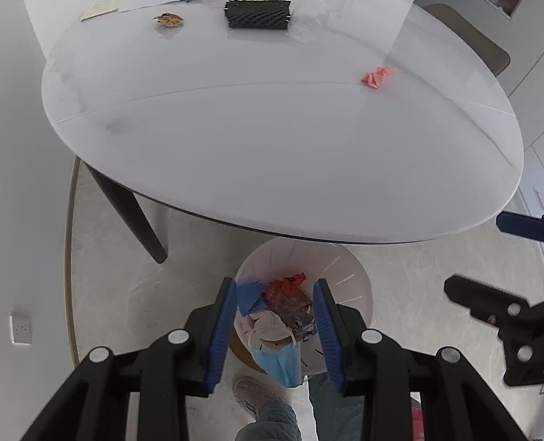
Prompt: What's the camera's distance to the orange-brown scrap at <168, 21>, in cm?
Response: 36.0cm

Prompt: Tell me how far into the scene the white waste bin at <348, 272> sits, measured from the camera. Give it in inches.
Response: 20.1in

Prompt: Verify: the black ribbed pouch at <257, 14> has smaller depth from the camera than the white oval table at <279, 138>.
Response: No

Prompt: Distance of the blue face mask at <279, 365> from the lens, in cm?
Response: 36.3cm

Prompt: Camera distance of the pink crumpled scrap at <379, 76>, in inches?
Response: 13.5in

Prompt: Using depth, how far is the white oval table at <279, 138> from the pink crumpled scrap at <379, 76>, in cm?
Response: 21.0cm

